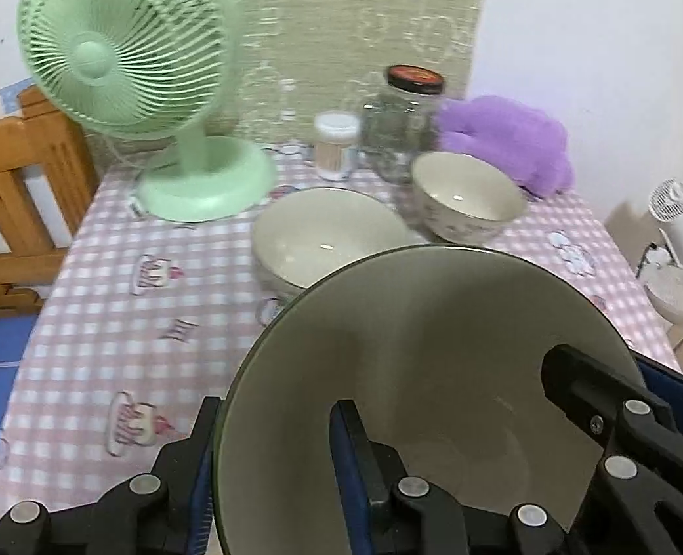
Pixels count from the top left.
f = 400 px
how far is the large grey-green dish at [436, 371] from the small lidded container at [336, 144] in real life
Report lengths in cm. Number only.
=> 37.9
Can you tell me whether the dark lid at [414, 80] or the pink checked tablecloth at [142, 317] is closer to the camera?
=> pink checked tablecloth
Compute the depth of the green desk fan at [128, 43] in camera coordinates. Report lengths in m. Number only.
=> 0.233
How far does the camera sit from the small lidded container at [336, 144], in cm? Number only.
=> 45.9
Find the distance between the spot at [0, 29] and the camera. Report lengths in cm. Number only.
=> 32.1
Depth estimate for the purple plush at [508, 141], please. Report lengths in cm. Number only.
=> 49.3
